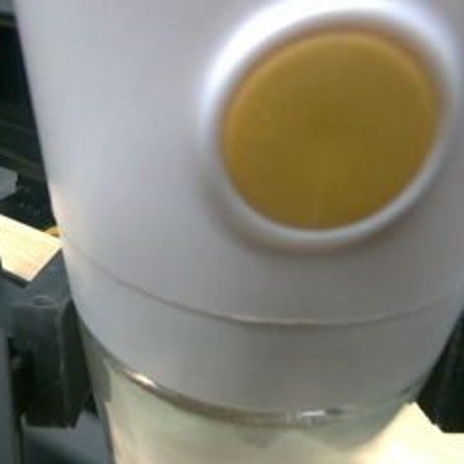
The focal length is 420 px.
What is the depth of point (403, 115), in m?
0.04
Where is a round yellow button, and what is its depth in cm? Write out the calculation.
Location: (333, 113)
Edges: (252, 205), (408, 49)
Span in the image = √((408 − 252)² + (205 − 49)²) = 221 px
Real span ≈ 2.0 cm
Depth = focal length × real span / span in the image = 420 × 2.0 / 221 = 3.8 cm
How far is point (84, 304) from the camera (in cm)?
6.6
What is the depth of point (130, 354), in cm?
6.3
